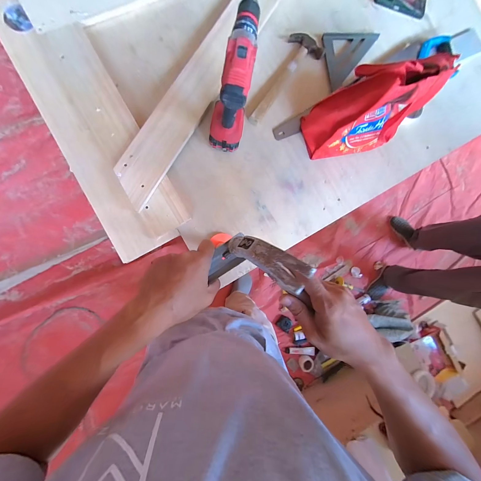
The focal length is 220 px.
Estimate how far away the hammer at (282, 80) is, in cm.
60.6
